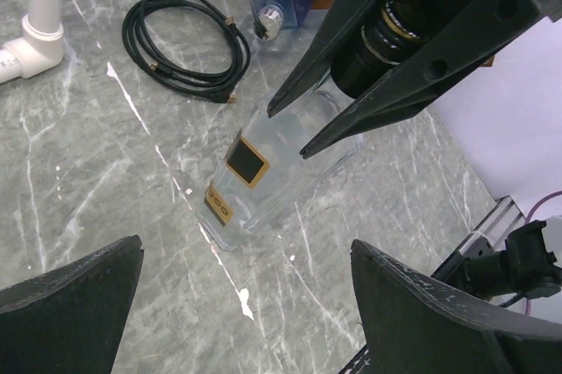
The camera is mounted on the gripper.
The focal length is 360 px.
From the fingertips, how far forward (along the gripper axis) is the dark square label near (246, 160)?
11.3 centimetres
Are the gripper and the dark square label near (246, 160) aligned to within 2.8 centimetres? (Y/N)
N
